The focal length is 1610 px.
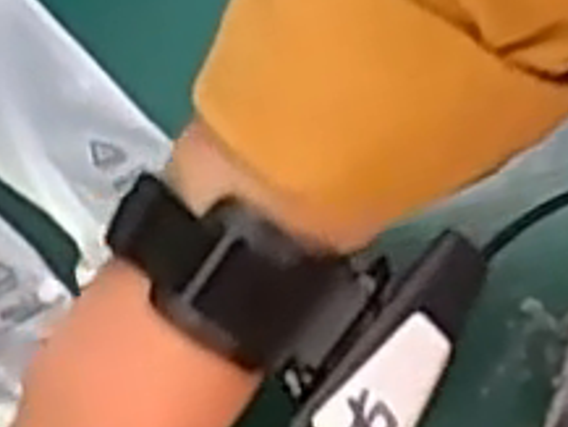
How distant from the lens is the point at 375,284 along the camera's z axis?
42.2 centimetres

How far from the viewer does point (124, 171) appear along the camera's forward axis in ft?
1.80

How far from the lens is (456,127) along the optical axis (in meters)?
0.40

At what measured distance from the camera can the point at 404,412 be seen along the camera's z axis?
42.0cm

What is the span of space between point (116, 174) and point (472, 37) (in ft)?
0.63

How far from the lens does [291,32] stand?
390 mm

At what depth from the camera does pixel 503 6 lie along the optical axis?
384 mm

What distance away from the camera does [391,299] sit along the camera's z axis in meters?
0.42

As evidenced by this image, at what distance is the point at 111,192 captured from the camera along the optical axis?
544 mm

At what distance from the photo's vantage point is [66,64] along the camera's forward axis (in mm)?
563

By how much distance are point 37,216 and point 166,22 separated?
0.27 metres

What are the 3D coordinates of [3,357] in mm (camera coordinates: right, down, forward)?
(-90, 46, 517)

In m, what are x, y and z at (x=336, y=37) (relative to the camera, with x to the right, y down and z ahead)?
(0.012, -0.042, 0.382)

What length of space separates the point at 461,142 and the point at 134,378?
0.10 meters

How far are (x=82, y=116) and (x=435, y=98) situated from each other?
198 mm

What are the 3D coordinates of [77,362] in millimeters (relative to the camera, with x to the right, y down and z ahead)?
(-53, 38, 412)
